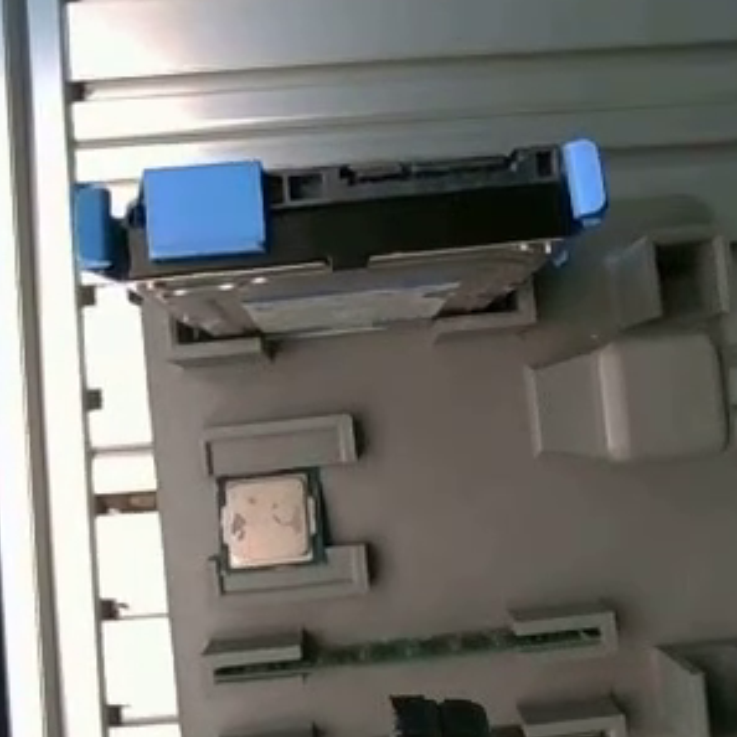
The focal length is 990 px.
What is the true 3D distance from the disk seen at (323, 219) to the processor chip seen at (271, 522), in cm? 16.3 cm
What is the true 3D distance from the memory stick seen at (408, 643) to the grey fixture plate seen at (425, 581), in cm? 2.3 cm
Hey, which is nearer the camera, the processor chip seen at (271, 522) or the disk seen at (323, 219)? the disk
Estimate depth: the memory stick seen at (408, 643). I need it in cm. 36.0 cm
